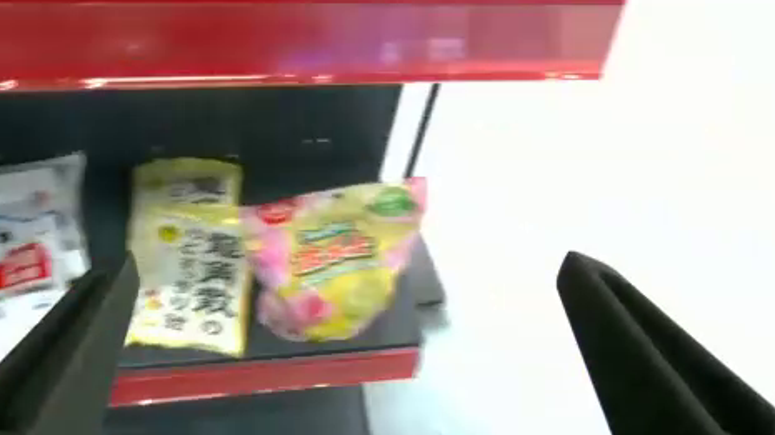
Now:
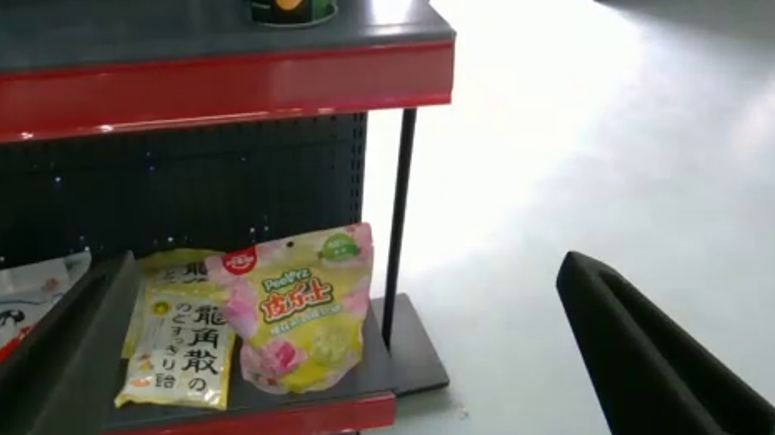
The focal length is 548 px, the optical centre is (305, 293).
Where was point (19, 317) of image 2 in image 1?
[4, 238]
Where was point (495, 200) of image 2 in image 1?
[512, 104]
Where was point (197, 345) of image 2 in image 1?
[209, 282]
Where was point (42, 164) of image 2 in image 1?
hidden
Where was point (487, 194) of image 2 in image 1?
[504, 95]
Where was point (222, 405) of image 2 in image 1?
[238, 352]
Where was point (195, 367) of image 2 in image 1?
[207, 308]
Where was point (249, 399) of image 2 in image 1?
[265, 345]
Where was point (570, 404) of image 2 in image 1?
[561, 329]
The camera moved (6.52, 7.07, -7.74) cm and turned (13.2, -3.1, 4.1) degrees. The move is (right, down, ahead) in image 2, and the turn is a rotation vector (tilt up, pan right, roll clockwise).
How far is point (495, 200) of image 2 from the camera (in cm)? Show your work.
In image 1: (512, 104)
Lens distortion: small
Without the rotation = (512, 104) rotated by (-13.2, 3.1, -4.1) degrees = (525, 220)
Disparity in x = 525 − 495 = 30 px
Pixels from centre = 525 − 305 = 220 px
Depth = (focal length × move right − pixels from centre × move ahead) / disparity = (548 × 6.52 − 220 × (-7.74)) / 30 = (3572.96 − (-1702.8)) / 30 = 5275.76 / 30 = 175.9 cm
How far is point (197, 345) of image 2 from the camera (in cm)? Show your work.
In image 1: (209, 282)
Lens distortion: small
Without the rotation = (209, 282) rotated by (-13.2, 3.1, -4.1) degrees = (242, 416)
Disparity in y = 416 − 345 = 71 px
Pixels from centre = 416 − 293 = 123 px
Depth = (focal length × move down − pixels from centre × move ahead) / disparity = (548 × 7.07 − 123 × (-7.74)) / 71 = (3874.36 − (-952.02)) / 71 = 4826.38 / 71 = 68.0 cm
